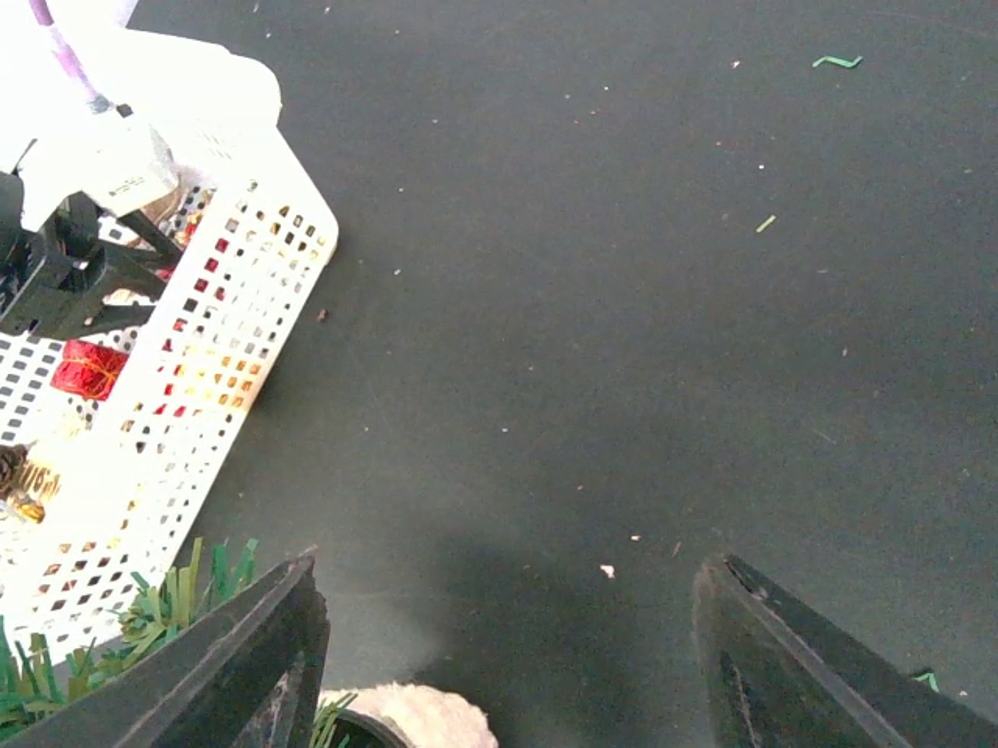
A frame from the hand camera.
Which lateral direction should the red foil gift located at (88, 373) be displaced in so that it is horizontally centred in the frame, the camera remaining stationary?

Right

Name the horizontal side of the gripper, as seen in the picture, where the white basket located at (141, 471) is.

Left

After a forward step of 0.13 m, would the gripper's fingertips sit beyond the red foil gift located at (88, 373)? Yes or no?

No

